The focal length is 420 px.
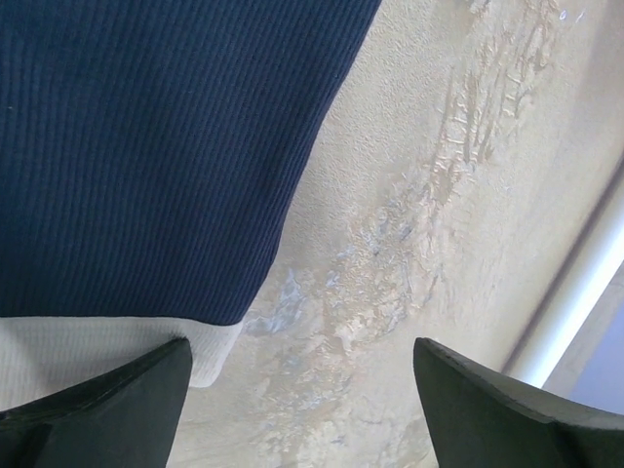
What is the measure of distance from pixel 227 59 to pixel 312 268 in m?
0.092

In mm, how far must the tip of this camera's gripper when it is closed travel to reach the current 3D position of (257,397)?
70

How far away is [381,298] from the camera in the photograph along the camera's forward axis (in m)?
0.214

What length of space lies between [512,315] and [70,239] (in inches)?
11.81

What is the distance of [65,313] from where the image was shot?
0.117 metres

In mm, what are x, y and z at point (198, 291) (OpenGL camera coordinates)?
(-37, -19, -138)

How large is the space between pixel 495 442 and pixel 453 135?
13.2cm

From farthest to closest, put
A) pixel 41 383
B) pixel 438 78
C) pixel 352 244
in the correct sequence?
pixel 352 244 → pixel 438 78 → pixel 41 383

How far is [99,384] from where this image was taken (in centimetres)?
9.1

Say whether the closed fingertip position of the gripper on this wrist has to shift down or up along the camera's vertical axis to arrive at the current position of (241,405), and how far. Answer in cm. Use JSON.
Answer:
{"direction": "down", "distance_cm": 4.2}

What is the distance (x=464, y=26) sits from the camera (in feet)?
0.511

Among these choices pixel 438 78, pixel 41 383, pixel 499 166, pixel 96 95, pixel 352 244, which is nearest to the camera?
pixel 96 95

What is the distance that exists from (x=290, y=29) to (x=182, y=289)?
0.273 ft

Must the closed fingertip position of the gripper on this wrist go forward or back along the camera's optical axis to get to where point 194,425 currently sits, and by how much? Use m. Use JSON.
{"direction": "forward", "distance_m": 0.040}

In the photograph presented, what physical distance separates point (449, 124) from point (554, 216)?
0.456ft

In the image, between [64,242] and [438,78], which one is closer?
[64,242]

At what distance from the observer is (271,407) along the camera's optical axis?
209 millimetres

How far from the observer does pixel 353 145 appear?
0.510 ft

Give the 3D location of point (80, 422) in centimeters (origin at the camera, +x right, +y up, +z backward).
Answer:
(-4.0, -3.3, -7.2)

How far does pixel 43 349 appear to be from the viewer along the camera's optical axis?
12.3cm

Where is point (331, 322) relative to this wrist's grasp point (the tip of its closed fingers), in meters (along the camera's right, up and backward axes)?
(0.014, -0.004, -0.055)

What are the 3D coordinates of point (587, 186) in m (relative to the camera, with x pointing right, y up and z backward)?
(0.177, 0.031, -0.274)

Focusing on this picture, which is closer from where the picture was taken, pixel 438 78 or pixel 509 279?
pixel 438 78

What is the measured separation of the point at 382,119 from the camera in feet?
0.515

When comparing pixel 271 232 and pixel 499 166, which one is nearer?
pixel 271 232

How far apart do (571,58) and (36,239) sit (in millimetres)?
229

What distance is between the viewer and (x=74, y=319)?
0.400 ft
